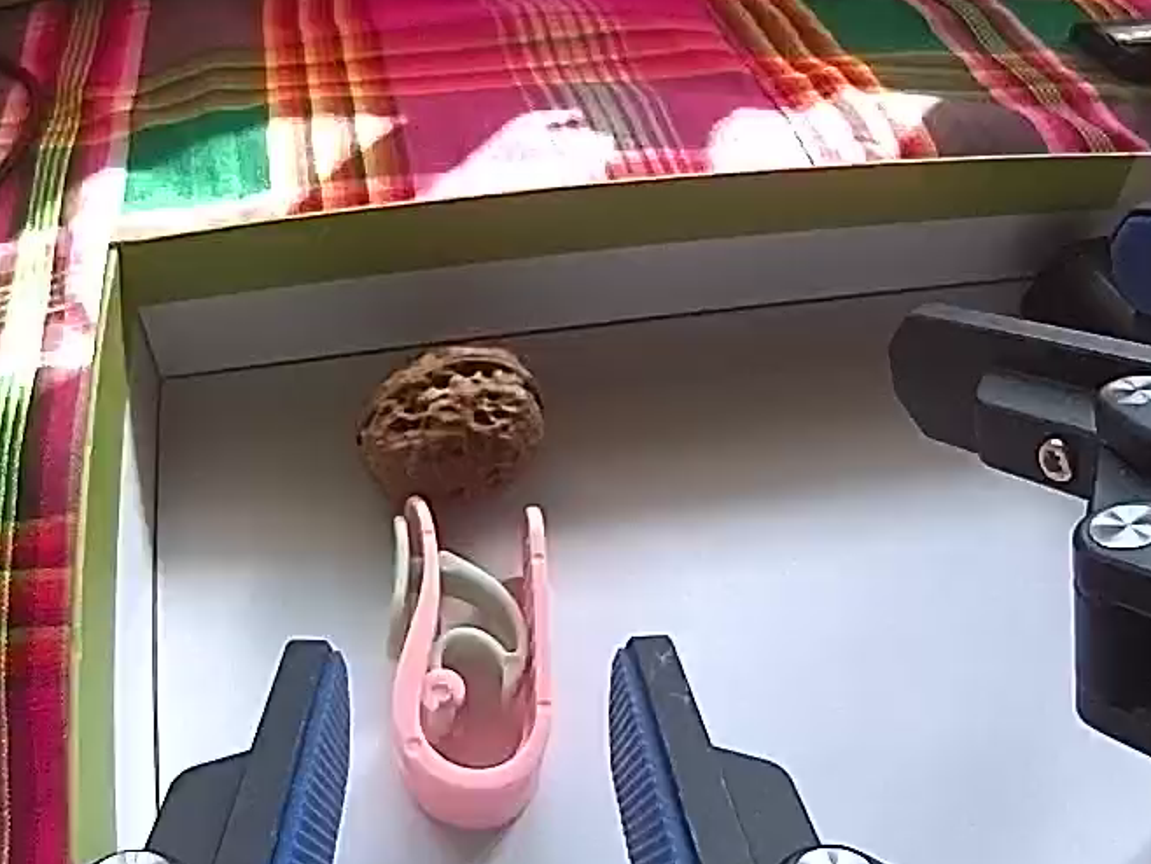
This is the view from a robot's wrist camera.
Do you know how wide the walnut seen at (450,427) is (metres)? Answer: ~0.029 m
How far is the pink clip seen at (478,679) to the walnut seen at (450,427) (metres)? Answer: ~0.038 m
What depth would a depth sensor at the camera report for the pink clip (metres)? Answer: ~0.145 m
